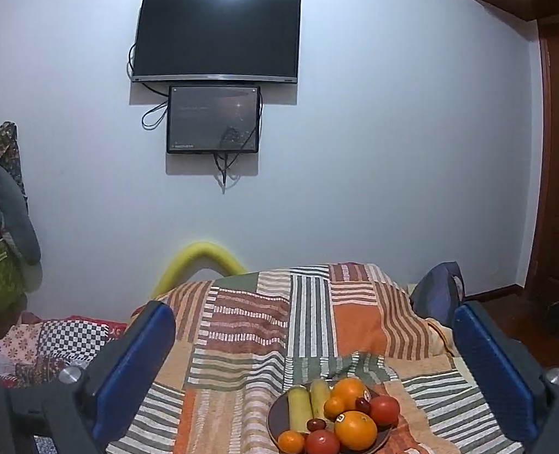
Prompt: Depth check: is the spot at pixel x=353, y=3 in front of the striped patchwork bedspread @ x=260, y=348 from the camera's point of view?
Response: nope

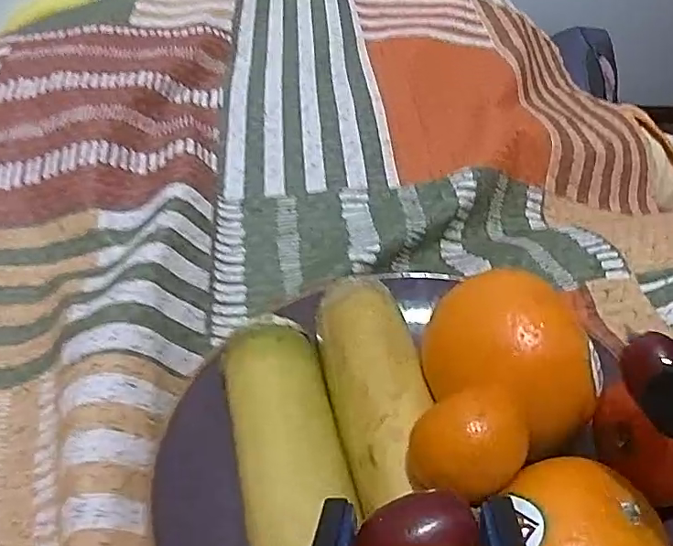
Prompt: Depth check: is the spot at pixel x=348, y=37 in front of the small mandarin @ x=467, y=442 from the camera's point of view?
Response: nope

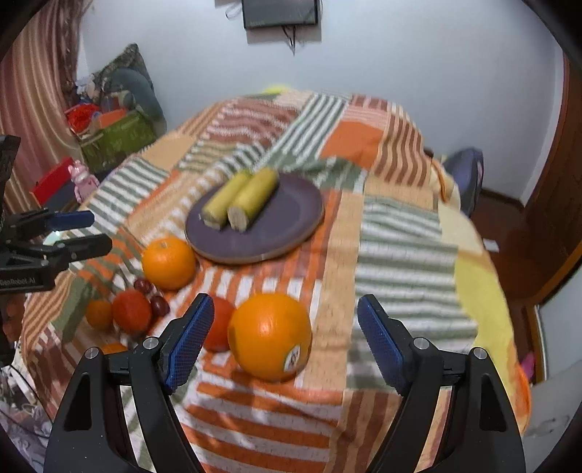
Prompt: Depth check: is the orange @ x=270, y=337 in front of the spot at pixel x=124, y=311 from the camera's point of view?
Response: yep

